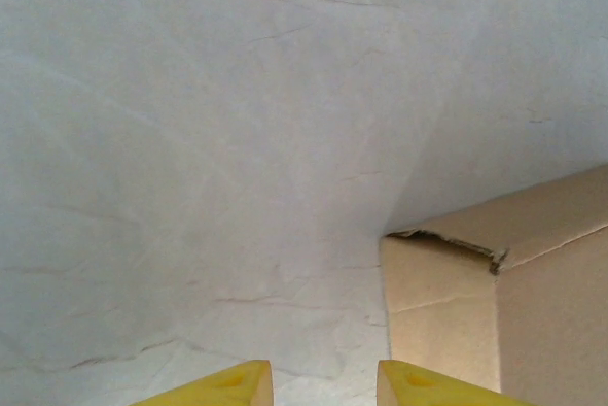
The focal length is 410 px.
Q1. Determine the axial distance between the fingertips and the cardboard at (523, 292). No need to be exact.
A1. 1 inch

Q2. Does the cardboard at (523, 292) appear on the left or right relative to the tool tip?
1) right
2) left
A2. 1)

